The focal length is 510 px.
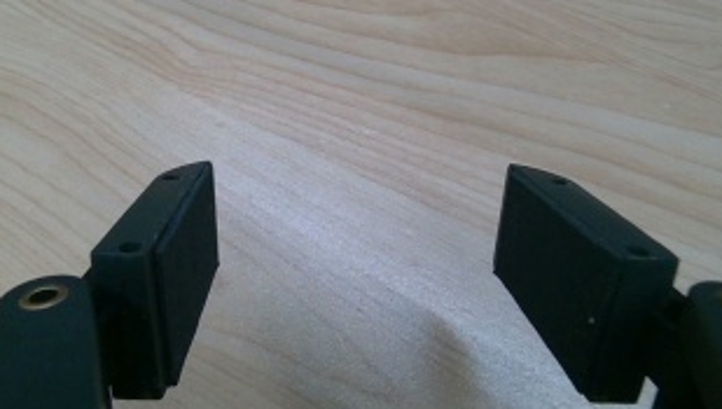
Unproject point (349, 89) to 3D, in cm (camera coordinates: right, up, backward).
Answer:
(-0.4, 3.7, -16.4)

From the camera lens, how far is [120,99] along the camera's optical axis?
156 mm

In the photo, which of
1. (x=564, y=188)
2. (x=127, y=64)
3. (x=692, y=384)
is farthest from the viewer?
(x=127, y=64)

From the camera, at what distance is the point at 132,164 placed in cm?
14.3

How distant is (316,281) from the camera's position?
0.128m

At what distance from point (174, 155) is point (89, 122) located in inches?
1.24

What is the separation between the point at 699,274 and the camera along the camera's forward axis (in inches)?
5.39

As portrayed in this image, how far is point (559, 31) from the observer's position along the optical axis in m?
0.186

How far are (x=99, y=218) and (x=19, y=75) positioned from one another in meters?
0.069

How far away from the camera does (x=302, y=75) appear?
166mm

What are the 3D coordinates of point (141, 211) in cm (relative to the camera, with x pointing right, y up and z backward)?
(-3.5, -0.1, -7.7)

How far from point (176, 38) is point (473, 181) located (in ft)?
0.370

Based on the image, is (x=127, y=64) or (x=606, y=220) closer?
(x=606, y=220)

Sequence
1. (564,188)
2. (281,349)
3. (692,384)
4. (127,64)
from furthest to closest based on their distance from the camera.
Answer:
(127,64) → (281,349) → (564,188) → (692,384)

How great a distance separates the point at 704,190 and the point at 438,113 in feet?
0.254

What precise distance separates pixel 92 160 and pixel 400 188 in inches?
3.56

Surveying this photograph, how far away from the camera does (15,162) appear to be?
5.52 inches

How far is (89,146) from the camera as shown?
145 mm

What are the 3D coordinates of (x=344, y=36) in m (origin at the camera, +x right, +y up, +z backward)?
(-0.006, 0.060, -0.178)

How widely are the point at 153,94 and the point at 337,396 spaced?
0.109m

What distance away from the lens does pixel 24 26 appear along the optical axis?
172 mm

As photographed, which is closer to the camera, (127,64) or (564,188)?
(564,188)
